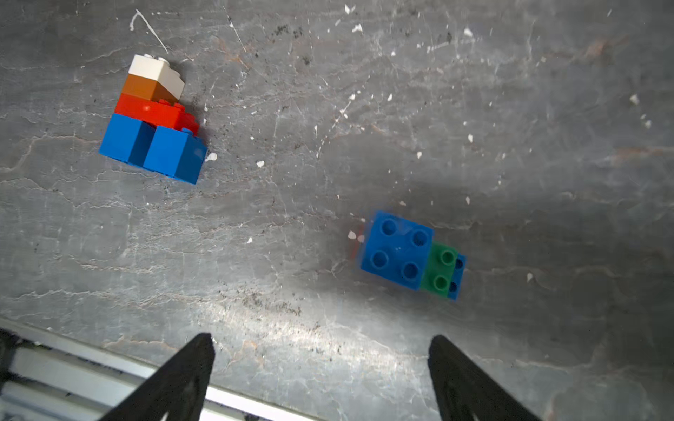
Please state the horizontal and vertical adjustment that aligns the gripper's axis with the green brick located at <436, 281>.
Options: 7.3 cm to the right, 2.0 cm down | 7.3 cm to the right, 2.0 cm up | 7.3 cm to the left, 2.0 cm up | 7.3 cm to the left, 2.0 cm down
7.3 cm to the right, 2.0 cm down
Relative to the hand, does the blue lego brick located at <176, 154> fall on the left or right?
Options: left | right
left
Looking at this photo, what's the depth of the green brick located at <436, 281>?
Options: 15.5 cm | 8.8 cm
15.5 cm
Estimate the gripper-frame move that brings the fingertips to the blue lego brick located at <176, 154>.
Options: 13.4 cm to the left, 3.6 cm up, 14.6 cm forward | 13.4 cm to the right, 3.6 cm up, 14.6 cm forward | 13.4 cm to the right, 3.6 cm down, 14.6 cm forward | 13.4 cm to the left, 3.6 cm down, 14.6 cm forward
13.4 cm to the left, 3.6 cm up, 14.6 cm forward
